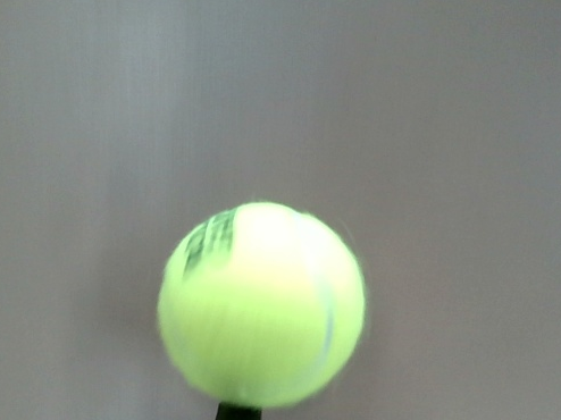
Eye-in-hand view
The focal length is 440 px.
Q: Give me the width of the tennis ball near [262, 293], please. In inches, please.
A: Around 2.6 in across.
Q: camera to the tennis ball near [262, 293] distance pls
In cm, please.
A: That's 13.1 cm.
